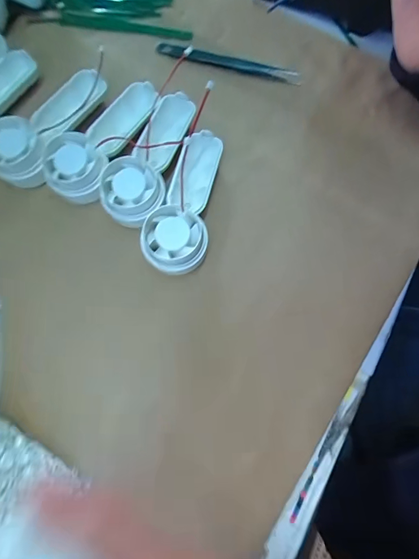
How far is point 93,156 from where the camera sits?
9.36 inches

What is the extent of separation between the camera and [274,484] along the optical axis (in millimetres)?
206

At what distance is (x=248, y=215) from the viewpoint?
254 mm

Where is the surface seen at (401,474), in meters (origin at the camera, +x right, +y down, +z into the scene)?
(0.133, 0.135, 0.217)

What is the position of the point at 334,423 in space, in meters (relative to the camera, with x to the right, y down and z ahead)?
(0.085, 0.098, 0.215)

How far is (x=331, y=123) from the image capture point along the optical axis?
0.27 metres

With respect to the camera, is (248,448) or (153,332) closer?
(248,448)

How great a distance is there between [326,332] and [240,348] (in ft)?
0.20

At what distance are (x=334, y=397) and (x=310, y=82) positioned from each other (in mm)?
254

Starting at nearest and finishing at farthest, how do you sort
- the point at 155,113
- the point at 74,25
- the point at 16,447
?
the point at 16,447, the point at 155,113, the point at 74,25

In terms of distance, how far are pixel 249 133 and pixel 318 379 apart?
20.0 cm

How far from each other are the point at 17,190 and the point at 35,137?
4.5cm

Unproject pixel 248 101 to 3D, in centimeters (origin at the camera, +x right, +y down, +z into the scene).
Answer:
(3.3, -15.1, 26.8)

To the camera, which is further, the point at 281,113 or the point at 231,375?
the point at 281,113

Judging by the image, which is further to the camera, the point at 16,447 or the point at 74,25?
the point at 74,25

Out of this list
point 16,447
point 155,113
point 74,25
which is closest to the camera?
point 16,447

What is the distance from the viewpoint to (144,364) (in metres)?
0.24

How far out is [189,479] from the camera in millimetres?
208

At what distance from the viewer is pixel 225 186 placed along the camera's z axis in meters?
0.25

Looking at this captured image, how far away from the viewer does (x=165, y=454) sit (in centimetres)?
21.7

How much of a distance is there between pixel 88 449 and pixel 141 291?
0.11 m

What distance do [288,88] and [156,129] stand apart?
0.390ft

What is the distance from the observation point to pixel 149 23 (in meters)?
0.29
